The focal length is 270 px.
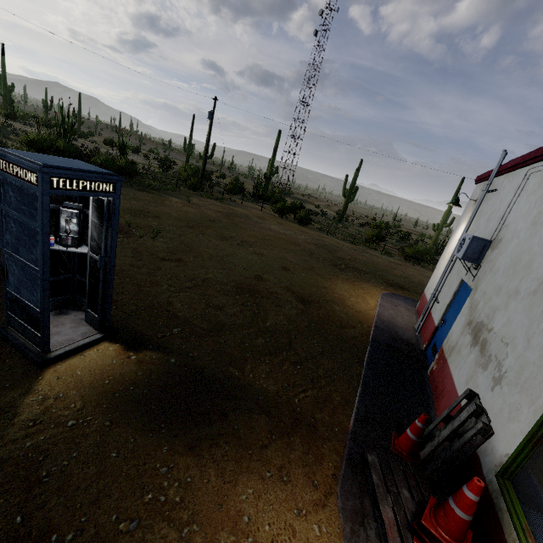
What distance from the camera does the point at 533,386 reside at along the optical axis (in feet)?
9.64

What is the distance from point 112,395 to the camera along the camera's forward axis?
3.71m

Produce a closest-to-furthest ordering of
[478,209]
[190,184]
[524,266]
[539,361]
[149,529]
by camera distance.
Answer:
1. [149,529]
2. [539,361]
3. [524,266]
4. [478,209]
5. [190,184]

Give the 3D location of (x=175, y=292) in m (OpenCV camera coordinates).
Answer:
(-2.41, 0.52, 6.78)

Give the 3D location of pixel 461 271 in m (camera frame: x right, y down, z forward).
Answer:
(4.83, 0.01, 6.89)

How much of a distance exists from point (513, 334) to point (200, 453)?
4351 millimetres

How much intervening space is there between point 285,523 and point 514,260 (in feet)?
16.6

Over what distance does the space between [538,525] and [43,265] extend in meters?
5.68

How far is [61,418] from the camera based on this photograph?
10.6ft

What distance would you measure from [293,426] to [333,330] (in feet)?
11.8

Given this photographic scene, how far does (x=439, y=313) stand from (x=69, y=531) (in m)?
8.13

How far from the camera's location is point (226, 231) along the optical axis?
47.7 ft

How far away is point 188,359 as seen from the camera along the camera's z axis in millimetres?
4734

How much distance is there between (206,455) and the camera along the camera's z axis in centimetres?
327

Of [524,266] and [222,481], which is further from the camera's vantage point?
[524,266]

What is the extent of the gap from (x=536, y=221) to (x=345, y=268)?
9.58 meters

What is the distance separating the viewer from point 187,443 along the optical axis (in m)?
3.36

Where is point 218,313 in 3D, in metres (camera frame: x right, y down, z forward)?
(-1.25, 0.99, 6.39)

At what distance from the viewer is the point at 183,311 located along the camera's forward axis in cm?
603

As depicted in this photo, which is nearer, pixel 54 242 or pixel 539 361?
pixel 539 361

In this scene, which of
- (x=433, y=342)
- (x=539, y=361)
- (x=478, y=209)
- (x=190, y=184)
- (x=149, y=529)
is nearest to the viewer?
(x=149, y=529)

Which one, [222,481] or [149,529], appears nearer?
[149,529]

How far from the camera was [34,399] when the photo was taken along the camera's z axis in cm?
333
